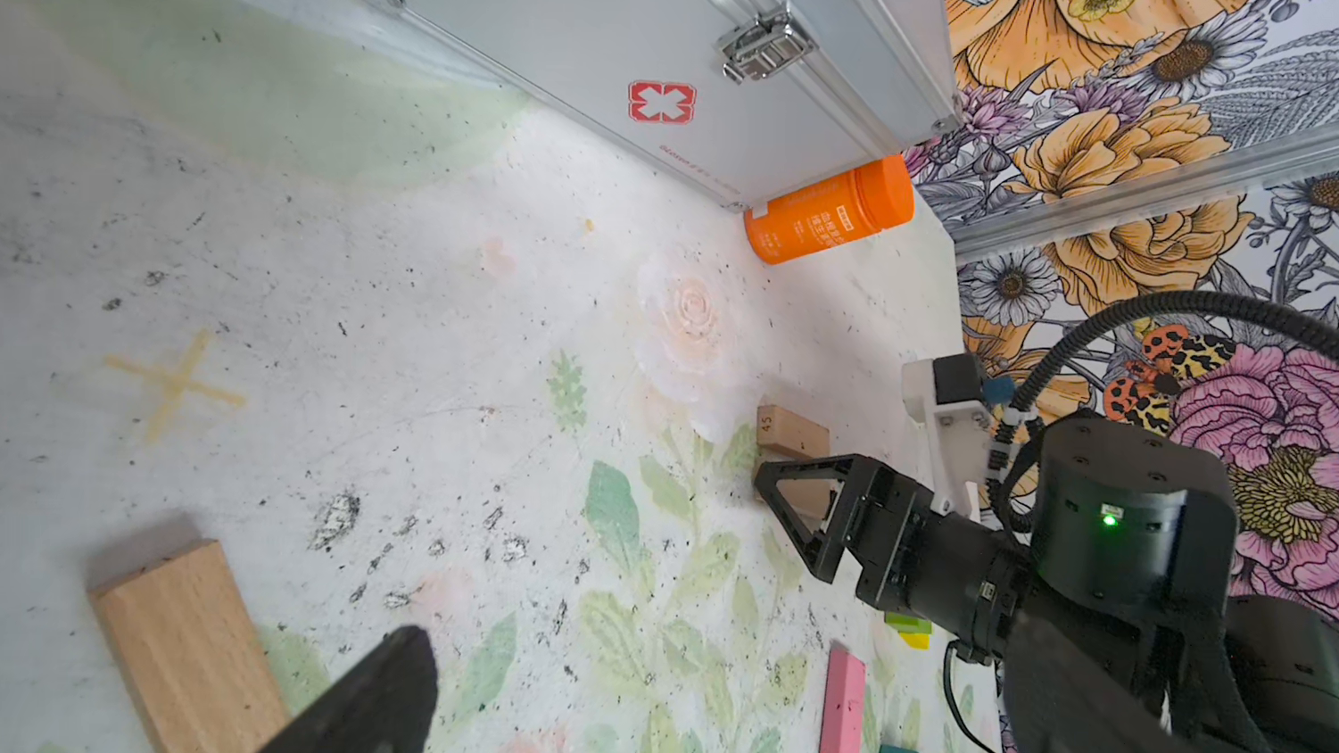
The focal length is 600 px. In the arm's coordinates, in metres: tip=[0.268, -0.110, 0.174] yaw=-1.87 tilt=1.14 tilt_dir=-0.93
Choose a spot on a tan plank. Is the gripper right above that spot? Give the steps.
Tan plank: pixel (177, 626)
Spot straight below the gripper: (304, 617)
Error right in the image ≈ -0.035 m
Error up in the image ≈ 0.001 m
Image right, in the arm's axes = (cos(yaw), sin(yaw)) = (cos(-1.87), sin(-1.87)) = (-0.295, -0.956)
Image up, in the arm's axes = (-sin(yaw), cos(yaw)) = (0.956, -0.295)
Move = error right * image right + error up * image up = -0.035 * (-0.295, -0.956) + 0.001 * (0.956, -0.295) = (0.011, 0.033) m
Target = tip + move = (0.268, -0.110) + (0.011, 0.033) = (0.279, -0.077) m
Distance to move = sqrt(0.011^2 + 0.033^2) = 0.035 m
Lined up (within 0.02 m)? 0.035 >= 0.02, so no
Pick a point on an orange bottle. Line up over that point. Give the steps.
Orange bottle: pixel (862, 202)
Spot straight below the gripper: (304, 617)
Error right in the image ≈ 0.240 m
Error up in the image ≈ 0.216 m
Image right, in the arm's axes = (cos(yaw), sin(yaw)) = (cos(-1.87), sin(-1.87)) = (-0.295, -0.956)
Image up, in the arm's axes = (-sin(yaw), cos(yaw)) = (0.956, -0.295)
Move = error right * image right + error up * image up = 0.240 * (-0.295, -0.956) + 0.216 * (0.956, -0.295) = (0.136, -0.293) m
Target = tip + move = (0.268, -0.110) + (0.136, -0.293) = (0.404, -0.403) m
Distance to move = sqrt(0.136^2 + (-0.293)^2) = 0.323 m
Lined up already (within 0.02 m)? 0.323 >= 0.02, so no
